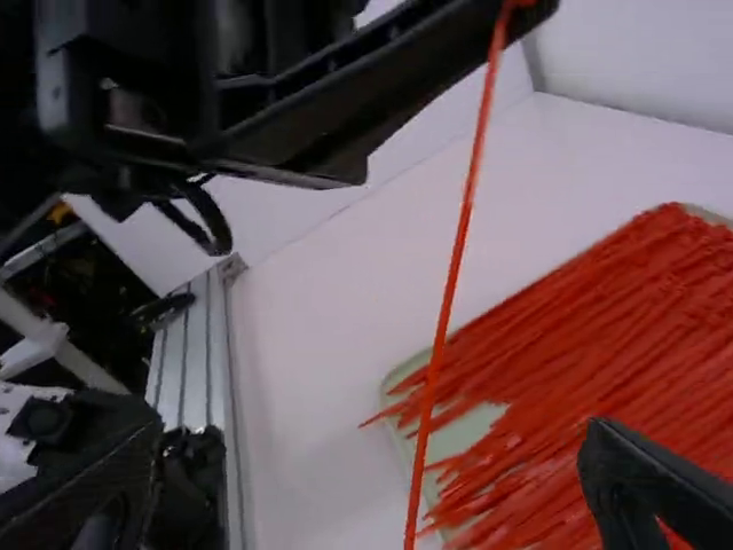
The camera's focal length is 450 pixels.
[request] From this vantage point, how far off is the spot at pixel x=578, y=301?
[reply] 42.8 centimeters from the camera.
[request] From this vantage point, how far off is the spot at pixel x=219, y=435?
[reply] 47.3 centimeters from the camera.
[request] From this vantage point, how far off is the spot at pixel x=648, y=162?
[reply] 54.5 centimeters from the camera.
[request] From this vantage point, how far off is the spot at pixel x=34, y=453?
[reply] 28.7 centimeters from the camera.
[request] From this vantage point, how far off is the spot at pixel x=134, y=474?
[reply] 8.7 centimeters from the camera.
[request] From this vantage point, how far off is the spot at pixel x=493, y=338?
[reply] 44.6 centimeters from the camera.
